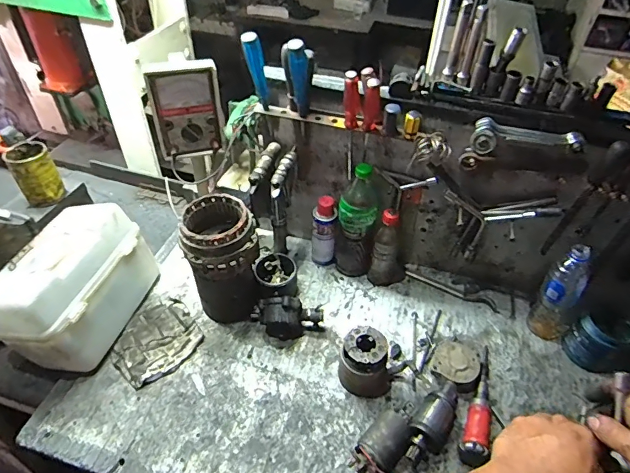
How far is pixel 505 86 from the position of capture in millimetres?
643

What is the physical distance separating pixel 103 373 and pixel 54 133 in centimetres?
142.6

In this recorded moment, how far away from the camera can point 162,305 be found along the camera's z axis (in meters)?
0.872

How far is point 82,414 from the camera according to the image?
0.724 metres

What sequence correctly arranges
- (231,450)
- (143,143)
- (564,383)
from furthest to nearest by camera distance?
(143,143), (564,383), (231,450)

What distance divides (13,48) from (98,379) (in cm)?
141.6

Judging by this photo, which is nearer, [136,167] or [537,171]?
[537,171]

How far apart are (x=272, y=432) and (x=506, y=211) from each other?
550 millimetres

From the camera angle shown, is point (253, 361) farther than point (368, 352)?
Yes

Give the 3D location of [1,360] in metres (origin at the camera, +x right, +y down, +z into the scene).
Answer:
(-0.591, 0.234, 0.803)

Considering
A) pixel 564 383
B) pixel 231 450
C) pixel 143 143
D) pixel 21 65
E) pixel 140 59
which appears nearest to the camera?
pixel 231 450

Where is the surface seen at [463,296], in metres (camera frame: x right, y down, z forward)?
(0.317, 0.127, 0.909)

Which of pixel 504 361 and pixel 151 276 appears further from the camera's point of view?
pixel 151 276

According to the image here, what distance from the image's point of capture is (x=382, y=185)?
2.759ft

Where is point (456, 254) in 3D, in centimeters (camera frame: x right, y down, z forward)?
(29.1, 3.7, 87.9)

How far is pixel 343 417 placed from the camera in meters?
0.727

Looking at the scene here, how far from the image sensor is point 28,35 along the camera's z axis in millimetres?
1272

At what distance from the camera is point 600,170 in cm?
67.6

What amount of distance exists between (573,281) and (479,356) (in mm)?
210

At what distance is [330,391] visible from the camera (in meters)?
0.760

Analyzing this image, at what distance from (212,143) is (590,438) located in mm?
747

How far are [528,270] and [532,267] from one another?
0.013m

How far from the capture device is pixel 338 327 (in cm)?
85.5
